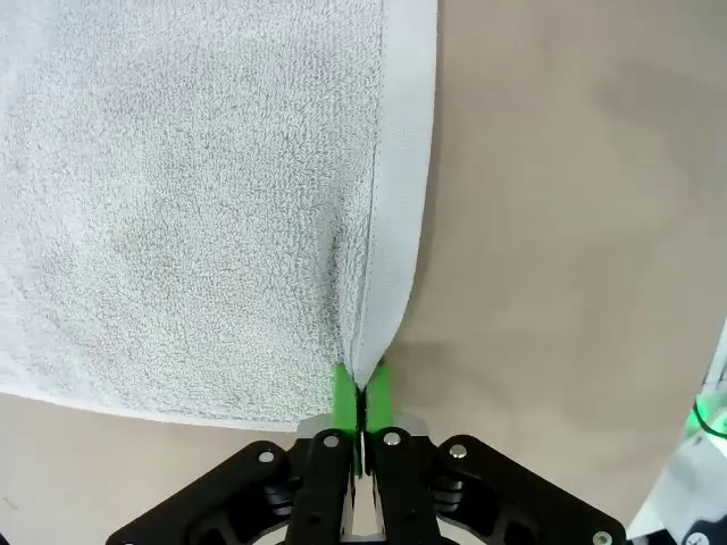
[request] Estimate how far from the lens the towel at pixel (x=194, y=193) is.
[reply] Around 134 millimetres
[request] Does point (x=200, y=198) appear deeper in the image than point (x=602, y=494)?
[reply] Nope
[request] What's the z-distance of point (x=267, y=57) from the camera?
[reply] Around 117 millimetres
